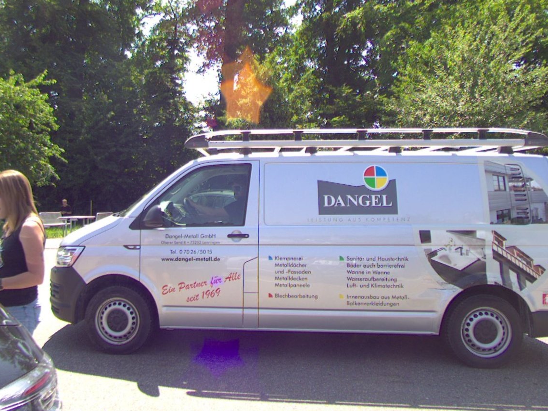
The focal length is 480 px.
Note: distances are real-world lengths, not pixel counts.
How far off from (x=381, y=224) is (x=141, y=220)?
87.6 inches

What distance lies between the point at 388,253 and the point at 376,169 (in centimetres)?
76

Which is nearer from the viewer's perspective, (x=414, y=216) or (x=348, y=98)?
(x=414, y=216)

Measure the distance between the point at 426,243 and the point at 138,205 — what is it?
2.72m

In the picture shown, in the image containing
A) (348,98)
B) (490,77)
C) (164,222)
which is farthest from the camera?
(348,98)

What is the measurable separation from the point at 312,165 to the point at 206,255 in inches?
51.2

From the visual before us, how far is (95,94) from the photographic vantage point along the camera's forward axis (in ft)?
85.1

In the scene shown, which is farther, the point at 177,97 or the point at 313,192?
the point at 177,97

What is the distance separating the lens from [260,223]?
4.52 meters

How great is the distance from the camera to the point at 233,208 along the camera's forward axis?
4.78 meters

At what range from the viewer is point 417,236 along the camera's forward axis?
14.9 ft

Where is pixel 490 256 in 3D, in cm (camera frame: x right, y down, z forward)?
(191, 44, 458)

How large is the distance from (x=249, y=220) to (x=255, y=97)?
1445cm

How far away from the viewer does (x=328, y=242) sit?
4494 millimetres

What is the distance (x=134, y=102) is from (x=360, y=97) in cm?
1289

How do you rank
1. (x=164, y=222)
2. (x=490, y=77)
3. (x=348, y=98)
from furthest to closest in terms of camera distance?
(x=348, y=98)
(x=490, y=77)
(x=164, y=222)

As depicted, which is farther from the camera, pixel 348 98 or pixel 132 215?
pixel 348 98

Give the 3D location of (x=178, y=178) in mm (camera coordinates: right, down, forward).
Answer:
(-927, -255, 4541)

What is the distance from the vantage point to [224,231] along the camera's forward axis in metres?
4.48

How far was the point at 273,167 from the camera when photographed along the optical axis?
4593 millimetres

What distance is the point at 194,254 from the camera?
444cm

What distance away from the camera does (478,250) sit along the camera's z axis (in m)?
4.57

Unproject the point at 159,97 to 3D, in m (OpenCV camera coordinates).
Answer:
(-6.17, -5.63, 25.20)
